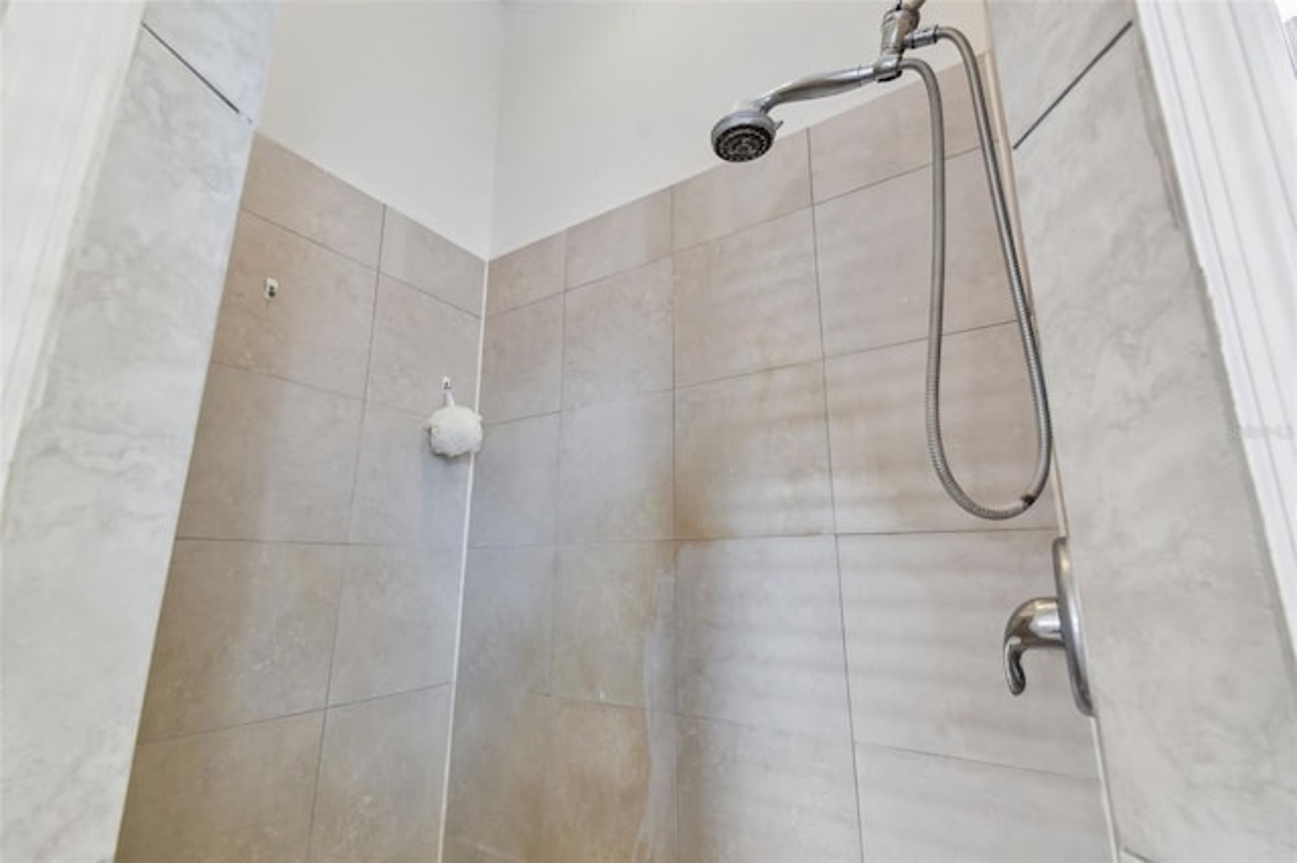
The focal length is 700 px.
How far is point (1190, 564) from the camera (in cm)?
40.6
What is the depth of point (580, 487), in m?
1.385
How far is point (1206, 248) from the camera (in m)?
0.399
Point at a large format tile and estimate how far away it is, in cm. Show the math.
Location: (955, 651)
Edge pixels: (868, 537), (1083, 776)
Span in pixels = sqrt((1083 - 868)^2 + (776 - 537)^2) = 321 px
True span: about 45.1 cm
Depth = focal length * true span / span in pixels = 700 * 45.1 / 321 = 98.3 cm
